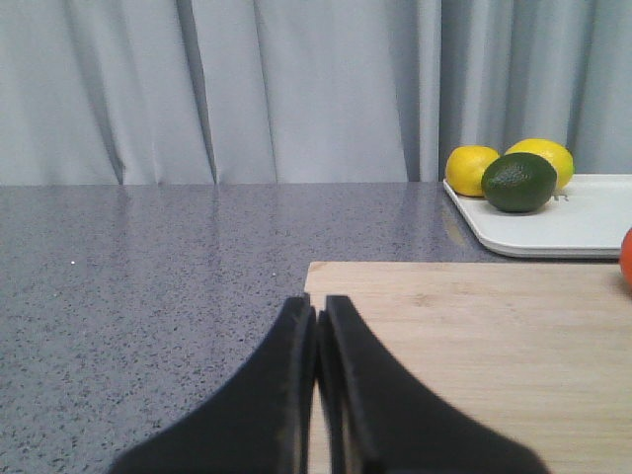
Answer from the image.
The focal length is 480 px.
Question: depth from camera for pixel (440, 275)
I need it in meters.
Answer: Somewhere near 0.360 m.

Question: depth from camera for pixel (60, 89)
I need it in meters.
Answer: Somewhere near 0.669 m.

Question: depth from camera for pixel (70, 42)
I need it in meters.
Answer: Somewhere near 0.647 m.

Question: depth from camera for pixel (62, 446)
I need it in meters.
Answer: Somewhere near 0.228 m.

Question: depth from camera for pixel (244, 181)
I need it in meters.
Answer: Somewhere near 0.710 m.

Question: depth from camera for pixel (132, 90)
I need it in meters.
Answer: Somewhere near 0.668 m.

